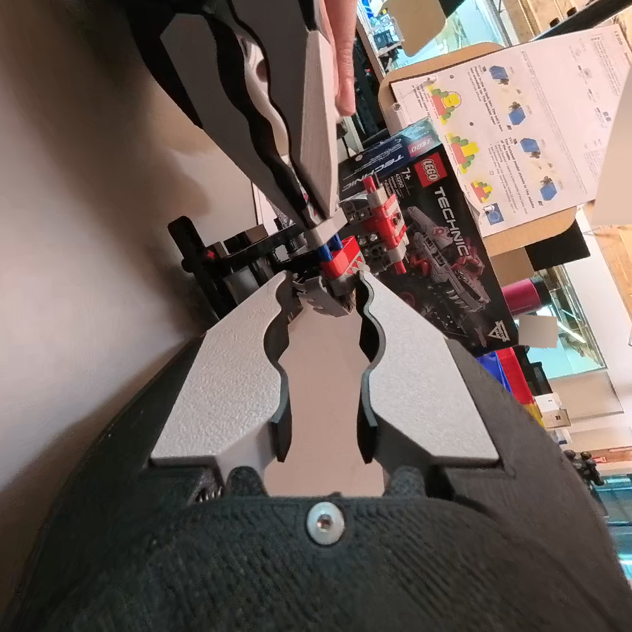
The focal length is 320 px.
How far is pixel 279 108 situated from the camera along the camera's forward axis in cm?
12.0

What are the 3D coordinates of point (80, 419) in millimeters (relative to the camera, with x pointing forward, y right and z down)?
(105, -74, 32)

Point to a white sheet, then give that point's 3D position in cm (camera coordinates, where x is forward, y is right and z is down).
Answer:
(541, 120), at (49.0, 36.5, -32.0)

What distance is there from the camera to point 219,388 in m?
0.079

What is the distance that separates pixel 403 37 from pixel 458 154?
1.766m

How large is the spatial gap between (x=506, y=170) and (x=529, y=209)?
73 mm

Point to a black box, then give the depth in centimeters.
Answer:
[450,251], 38.6 centimeters

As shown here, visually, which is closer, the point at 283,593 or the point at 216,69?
the point at 283,593

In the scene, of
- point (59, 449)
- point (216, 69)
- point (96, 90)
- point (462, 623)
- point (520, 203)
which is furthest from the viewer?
point (520, 203)

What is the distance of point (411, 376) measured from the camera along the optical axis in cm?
8.1

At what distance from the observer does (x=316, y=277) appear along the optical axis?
13.9 cm

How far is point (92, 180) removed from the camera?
13.3 cm

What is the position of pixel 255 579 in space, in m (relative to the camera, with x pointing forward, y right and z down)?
(0.046, -0.008, 0.036)

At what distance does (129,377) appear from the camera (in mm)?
122

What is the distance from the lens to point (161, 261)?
14.9 centimetres

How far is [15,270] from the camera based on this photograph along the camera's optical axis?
0.335 ft

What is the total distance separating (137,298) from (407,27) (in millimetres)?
2260

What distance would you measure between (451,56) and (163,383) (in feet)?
2.178

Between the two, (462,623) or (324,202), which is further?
(324,202)
